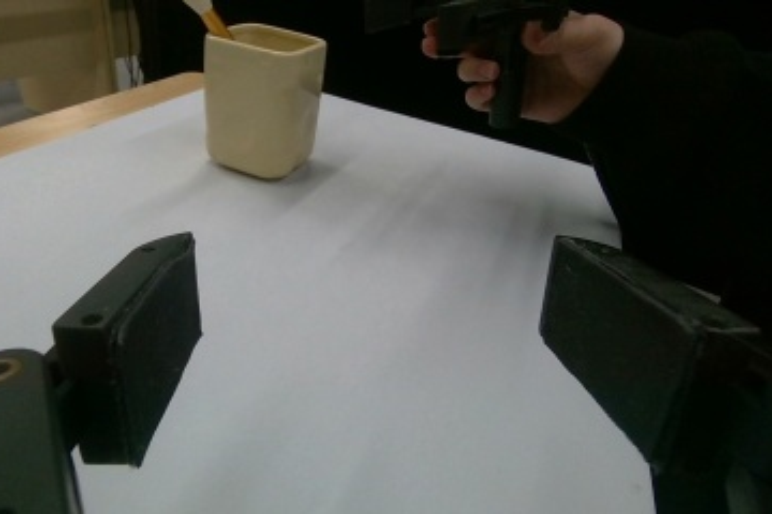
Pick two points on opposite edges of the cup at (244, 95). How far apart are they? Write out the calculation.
Physical span ≈ 9.5 cm
Edges: (205, 90), (317, 106)
Apparent span = √((317 - 205)² + (106 - 90)²) = 113 px
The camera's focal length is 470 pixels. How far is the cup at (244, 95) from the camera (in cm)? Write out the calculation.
Distance = focal length × physical span / apparent span = 470 × 9.5 / 113 = 39.5 cm
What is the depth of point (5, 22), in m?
1.50
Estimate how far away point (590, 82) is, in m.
0.34
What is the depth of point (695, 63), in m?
0.32
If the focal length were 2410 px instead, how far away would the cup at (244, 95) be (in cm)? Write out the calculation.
Distance = focal length × physical span / apparent span = 2410 × 9.5 / 113 = 202.6 cm
